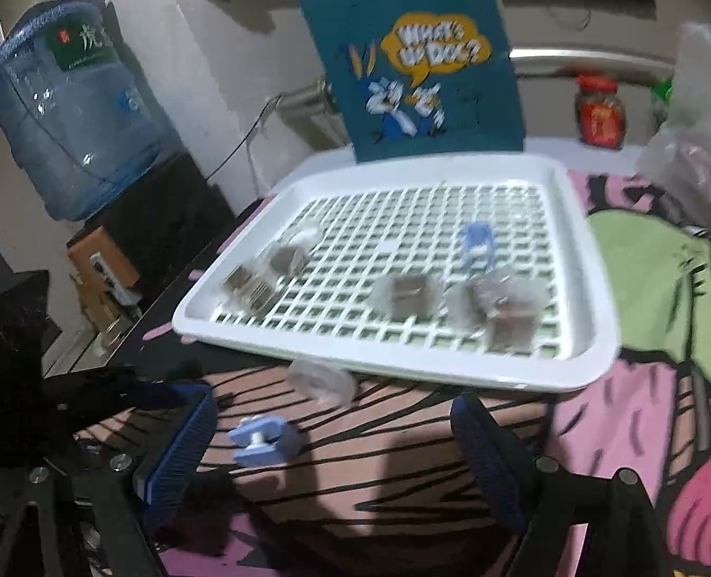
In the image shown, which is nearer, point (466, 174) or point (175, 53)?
point (466, 174)

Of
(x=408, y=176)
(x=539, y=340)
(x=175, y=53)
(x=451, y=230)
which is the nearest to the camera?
(x=539, y=340)

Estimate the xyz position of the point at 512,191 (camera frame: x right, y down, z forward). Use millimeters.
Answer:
(154, -96, 282)

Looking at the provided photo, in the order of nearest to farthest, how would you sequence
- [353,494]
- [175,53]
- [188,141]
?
[353,494], [175,53], [188,141]

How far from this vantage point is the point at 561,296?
178mm

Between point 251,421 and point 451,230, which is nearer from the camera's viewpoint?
point 251,421

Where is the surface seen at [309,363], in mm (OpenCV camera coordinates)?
(-25, 40, 170)

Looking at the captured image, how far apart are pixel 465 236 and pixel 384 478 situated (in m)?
0.161

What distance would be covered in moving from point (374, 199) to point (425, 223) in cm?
8.2

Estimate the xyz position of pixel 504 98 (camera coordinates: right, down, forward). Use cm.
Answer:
(19.3, -24.2, 33.2)

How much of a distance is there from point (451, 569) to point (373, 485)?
61mm

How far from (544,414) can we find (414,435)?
0.072 meters

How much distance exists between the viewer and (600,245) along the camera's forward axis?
8.30 inches

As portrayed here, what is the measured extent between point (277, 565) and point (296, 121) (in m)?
0.687

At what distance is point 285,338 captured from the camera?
187mm

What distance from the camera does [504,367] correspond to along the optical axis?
133 mm

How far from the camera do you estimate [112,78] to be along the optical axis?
0.324 meters

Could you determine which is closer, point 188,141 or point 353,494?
point 353,494

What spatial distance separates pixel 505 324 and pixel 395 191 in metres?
0.233

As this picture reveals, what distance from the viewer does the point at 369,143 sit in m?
0.462

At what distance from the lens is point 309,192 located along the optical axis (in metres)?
0.398

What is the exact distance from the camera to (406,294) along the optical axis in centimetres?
19.5

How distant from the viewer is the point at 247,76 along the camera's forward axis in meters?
0.481
